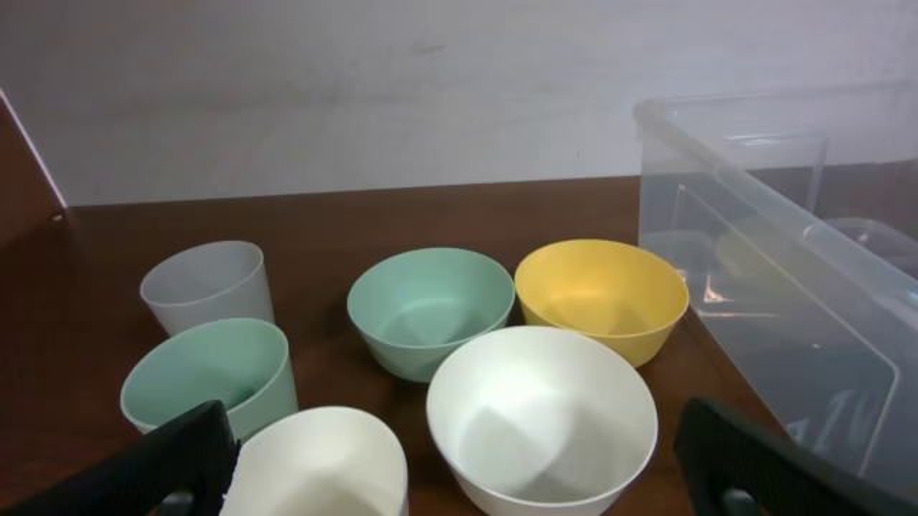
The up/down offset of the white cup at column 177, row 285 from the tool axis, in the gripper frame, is 8.5 cm down.
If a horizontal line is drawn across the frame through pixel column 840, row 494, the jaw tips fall above it.
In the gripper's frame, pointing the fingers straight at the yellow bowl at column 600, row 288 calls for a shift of 11.6 cm to the right and 12.1 cm down.
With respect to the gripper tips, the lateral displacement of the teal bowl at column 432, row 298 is 2.4 cm to the left.
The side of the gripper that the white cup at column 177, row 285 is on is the left.
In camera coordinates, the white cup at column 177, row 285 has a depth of 32.0 cm.
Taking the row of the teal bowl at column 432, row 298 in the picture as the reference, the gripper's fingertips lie below it.
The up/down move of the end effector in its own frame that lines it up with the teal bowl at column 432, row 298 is 13.1 cm down.
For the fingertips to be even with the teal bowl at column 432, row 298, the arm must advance 26.7 cm.
